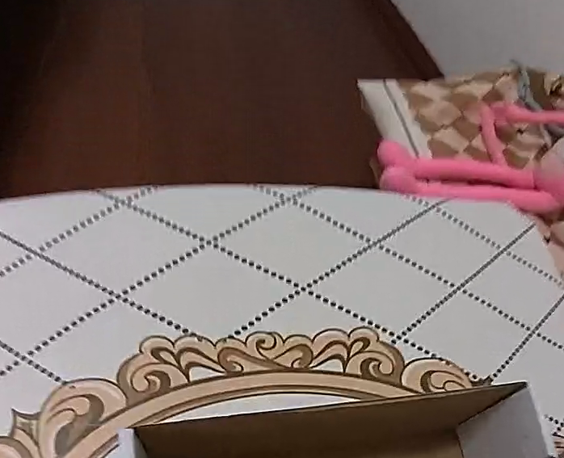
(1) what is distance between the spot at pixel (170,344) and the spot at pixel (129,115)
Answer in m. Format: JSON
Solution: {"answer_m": 0.859}
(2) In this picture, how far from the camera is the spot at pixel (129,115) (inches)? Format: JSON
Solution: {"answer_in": 39.7}
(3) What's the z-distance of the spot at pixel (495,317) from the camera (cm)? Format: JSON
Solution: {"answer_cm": 30.2}
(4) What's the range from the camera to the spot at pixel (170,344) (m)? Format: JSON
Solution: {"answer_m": 0.251}
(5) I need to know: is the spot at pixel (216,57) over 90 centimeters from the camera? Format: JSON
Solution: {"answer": true}
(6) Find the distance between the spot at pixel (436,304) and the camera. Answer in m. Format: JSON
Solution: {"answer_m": 0.298}
